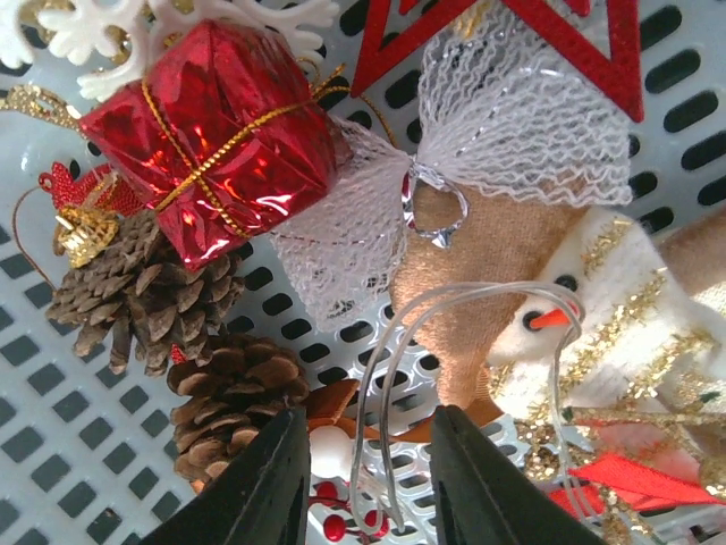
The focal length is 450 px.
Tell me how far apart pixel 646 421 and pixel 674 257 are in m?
0.038

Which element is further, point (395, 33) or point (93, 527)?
point (93, 527)

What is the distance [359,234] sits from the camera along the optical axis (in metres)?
0.102

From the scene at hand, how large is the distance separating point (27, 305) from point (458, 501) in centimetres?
12.6

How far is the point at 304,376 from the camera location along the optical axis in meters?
0.134

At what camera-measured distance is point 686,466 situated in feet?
0.314

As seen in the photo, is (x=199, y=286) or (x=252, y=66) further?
(x=199, y=286)

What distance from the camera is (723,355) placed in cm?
9.0

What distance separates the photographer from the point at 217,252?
8.4 cm

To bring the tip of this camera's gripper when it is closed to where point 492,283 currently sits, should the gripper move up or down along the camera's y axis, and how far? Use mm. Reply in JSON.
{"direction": "up", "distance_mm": 31}

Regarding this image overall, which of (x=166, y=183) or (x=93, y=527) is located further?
(x=93, y=527)

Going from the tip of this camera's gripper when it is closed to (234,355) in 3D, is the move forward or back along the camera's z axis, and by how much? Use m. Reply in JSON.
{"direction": "forward", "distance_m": 0.022}

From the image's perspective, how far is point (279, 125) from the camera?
0.074 metres

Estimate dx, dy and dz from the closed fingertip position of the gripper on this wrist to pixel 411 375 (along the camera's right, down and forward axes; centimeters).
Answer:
(1.3, -0.3, 3.8)

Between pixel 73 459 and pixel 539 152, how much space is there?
0.460 ft

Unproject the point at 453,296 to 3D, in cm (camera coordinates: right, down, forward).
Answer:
(2.2, 0.5, 10.2)

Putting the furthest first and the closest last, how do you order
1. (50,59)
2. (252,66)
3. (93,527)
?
(93,527) > (50,59) > (252,66)

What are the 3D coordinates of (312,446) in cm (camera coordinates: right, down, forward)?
(-1.4, 5.2, 13.3)

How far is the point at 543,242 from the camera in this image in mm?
92

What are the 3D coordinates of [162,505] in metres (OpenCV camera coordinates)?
(-0.059, 0.070, 0.132)

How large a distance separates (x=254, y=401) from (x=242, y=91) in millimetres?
77

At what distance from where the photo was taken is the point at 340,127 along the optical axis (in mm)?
93

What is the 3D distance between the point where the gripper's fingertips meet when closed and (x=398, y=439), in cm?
4.9

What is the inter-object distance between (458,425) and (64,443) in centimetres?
10.8

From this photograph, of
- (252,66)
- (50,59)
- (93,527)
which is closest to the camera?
(252,66)

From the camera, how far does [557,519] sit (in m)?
0.052
